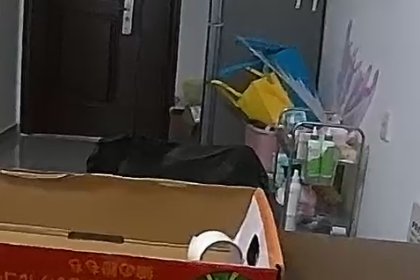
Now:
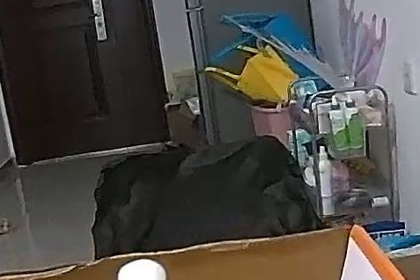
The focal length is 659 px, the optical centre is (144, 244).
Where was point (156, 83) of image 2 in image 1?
[166, 85]
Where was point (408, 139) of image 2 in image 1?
[374, 180]
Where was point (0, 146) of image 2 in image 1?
[8, 111]
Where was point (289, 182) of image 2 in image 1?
hidden
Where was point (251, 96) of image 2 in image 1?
[247, 114]
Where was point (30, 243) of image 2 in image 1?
hidden
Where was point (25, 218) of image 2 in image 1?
hidden
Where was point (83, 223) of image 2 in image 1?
hidden
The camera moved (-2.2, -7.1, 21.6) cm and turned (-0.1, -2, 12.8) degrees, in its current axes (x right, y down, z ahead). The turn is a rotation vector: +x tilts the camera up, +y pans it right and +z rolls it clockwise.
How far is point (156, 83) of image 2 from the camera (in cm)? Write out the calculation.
In image 1: (166, 85)
Lens distortion: small
Without the rotation = (166, 85) rotated by (0.1, 2, -12.8) degrees = (153, 80)
Disparity in x = 153 - 156 = -3 px, too small to triangulate
Depth ≈ 464.7 cm
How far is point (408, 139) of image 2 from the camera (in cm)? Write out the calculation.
In image 1: (374, 180)
Lens distortion: too large to triangulate
Depth ≈ 177.8 cm
